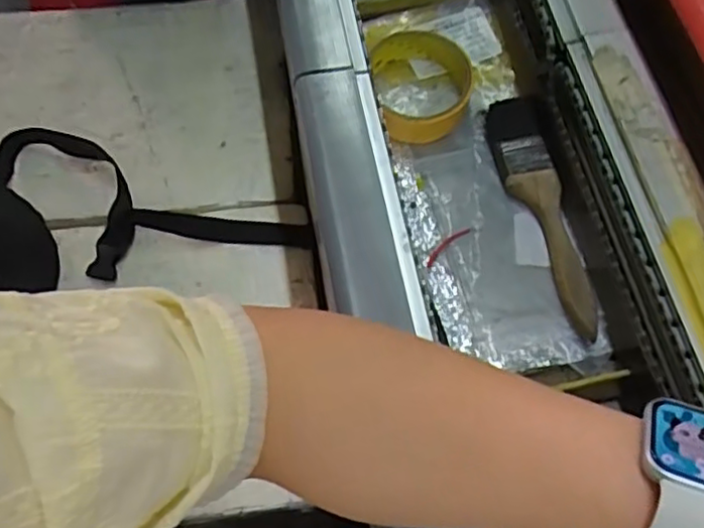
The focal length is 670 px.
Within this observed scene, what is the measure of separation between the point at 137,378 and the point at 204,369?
3.7 centimetres

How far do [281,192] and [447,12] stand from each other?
231 millimetres

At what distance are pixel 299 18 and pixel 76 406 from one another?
0.316m

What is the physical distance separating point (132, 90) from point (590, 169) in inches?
19.58

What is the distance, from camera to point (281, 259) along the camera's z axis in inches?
25.46

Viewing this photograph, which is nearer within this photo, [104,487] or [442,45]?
[104,487]

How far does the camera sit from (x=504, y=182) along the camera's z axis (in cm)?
50.1

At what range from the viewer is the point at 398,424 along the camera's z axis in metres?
0.281

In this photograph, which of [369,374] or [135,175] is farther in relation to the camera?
[135,175]

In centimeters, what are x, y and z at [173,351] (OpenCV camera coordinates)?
(-7.5, 3.7, 28.4)

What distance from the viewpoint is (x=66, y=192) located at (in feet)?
2.205

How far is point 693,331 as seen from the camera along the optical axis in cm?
36.7

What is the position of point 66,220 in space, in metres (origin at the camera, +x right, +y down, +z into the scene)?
(-0.279, -0.043, 0.656)

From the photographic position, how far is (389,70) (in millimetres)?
556

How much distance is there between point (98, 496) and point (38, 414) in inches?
1.58

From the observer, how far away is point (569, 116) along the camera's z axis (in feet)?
1.509

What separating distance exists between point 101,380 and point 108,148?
491 mm

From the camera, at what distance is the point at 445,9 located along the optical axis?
0.578 m

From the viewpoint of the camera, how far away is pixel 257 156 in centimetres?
70.0

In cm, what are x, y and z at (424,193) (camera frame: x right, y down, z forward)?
(5.4, -5.3, 50.8)

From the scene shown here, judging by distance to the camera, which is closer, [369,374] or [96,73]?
[369,374]

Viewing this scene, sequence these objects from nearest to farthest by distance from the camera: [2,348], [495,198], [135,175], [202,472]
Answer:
[2,348] → [202,472] → [495,198] → [135,175]

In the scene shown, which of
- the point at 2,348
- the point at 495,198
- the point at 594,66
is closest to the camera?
the point at 2,348
